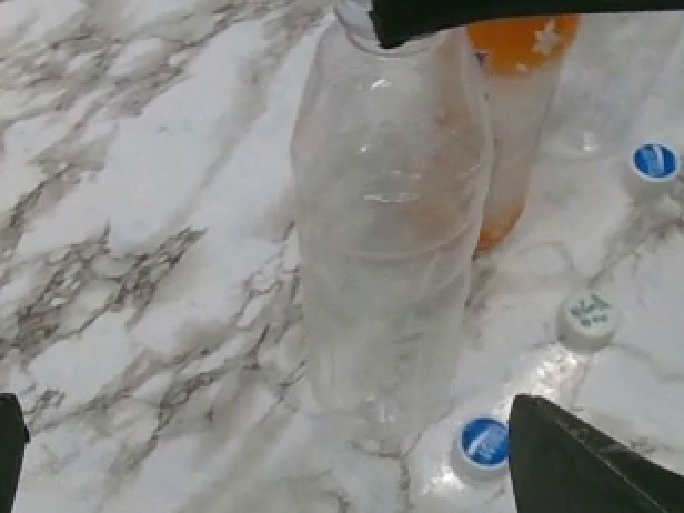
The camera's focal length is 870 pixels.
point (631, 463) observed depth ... 110 mm
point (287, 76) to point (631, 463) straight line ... 479 mm
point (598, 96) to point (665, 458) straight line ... 232 mm
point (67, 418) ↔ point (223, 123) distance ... 207 mm
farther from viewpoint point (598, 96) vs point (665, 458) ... Point (598, 96)
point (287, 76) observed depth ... 562 mm
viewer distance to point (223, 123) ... 543 mm
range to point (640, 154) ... 510 mm
